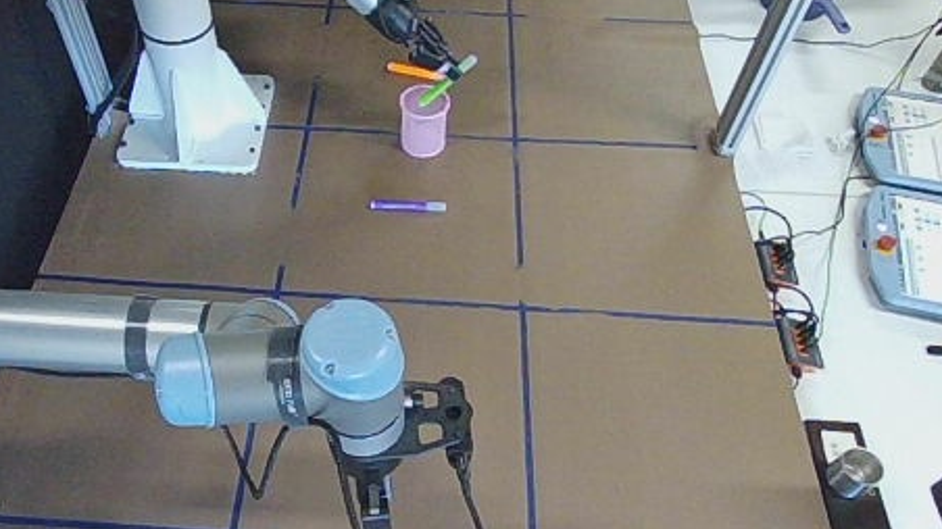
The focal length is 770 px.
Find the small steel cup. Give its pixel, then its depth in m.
(857, 471), 1.095 m
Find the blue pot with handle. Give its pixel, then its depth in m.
(824, 7), 1.767 m
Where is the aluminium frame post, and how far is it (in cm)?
(772, 46), 124.4 cm
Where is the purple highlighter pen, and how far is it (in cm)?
(378, 205), 135.7 cm
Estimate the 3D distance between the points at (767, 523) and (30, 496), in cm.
100.0
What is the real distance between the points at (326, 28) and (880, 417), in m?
1.289
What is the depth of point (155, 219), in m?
1.348
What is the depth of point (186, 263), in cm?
128.8
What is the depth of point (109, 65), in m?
1.404
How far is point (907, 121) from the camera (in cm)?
165.9
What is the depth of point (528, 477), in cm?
106.7
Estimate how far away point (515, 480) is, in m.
1.067
